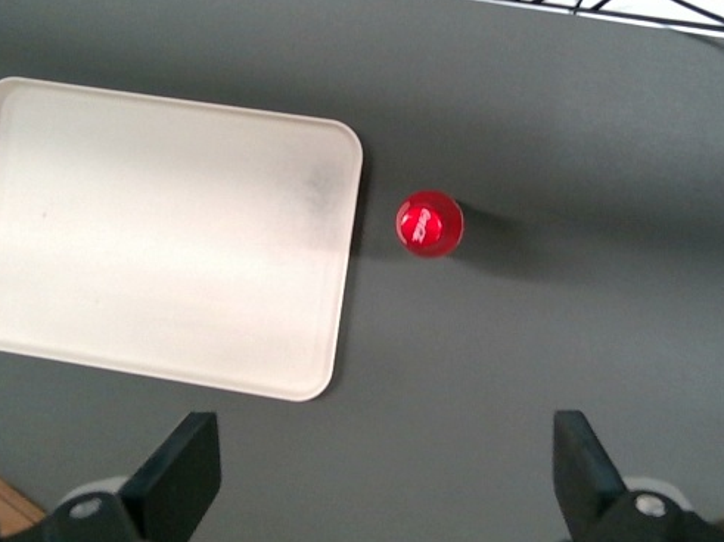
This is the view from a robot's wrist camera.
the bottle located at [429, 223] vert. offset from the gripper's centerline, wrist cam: Up by 0.030 m
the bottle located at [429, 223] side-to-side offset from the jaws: Right by 0.018 m
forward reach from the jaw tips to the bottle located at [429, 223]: 0.206 m
